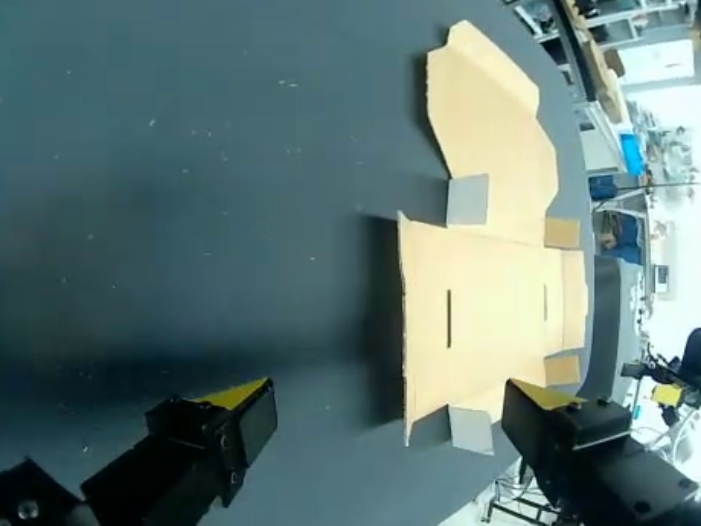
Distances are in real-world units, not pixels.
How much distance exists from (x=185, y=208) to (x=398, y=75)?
18.0 centimetres

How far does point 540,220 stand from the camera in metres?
0.34

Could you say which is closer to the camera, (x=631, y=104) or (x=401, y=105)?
(x=401, y=105)

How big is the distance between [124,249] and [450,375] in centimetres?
23.3

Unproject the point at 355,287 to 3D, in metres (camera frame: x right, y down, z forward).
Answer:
(0.003, 0.014, 0.187)

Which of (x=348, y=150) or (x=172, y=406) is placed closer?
(x=172, y=406)

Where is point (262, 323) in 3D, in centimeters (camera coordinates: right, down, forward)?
(-4.4, 3.0, 15.4)

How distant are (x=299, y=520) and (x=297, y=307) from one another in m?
0.14

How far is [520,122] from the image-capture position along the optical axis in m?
0.32

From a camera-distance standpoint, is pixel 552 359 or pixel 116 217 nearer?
pixel 116 217

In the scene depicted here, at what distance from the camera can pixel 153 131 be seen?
12.4cm

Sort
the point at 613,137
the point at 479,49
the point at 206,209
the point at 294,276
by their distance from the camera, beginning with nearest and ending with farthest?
the point at 206,209
the point at 294,276
the point at 479,49
the point at 613,137

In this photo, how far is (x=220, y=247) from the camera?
0.14 meters

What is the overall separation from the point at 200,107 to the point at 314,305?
0.12 metres

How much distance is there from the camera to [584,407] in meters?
0.06

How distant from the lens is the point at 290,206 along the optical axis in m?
0.17

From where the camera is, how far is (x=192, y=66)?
13.2 centimetres

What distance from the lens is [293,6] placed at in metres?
0.16

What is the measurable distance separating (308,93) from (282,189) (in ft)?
0.21

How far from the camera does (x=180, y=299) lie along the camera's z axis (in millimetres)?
132

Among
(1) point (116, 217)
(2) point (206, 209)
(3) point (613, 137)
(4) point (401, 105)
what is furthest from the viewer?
(3) point (613, 137)

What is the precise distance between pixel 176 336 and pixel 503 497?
6.368 feet

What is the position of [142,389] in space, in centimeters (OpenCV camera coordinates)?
(-9.8, 5.6, 11.7)
